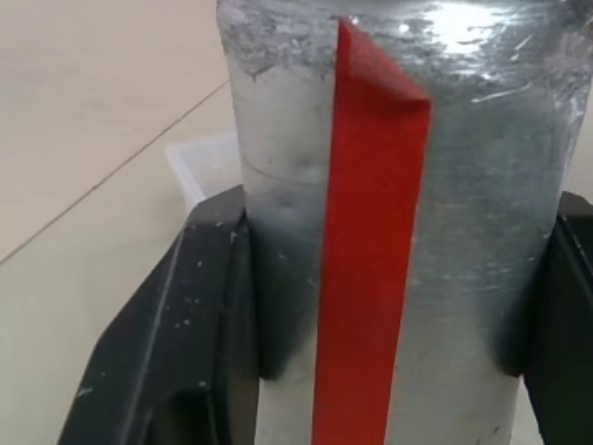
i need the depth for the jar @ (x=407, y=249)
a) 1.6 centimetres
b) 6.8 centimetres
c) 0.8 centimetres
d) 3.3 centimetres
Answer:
b)
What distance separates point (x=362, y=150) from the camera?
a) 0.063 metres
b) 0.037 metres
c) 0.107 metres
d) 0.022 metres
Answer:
a)
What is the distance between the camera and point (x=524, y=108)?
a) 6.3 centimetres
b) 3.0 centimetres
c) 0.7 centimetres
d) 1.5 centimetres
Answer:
a)
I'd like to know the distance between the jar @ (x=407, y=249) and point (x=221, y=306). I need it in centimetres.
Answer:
2.0 centimetres
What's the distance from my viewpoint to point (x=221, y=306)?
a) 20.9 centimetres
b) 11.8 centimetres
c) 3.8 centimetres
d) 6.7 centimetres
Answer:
d)
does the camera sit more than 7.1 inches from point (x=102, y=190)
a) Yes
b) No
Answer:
a)
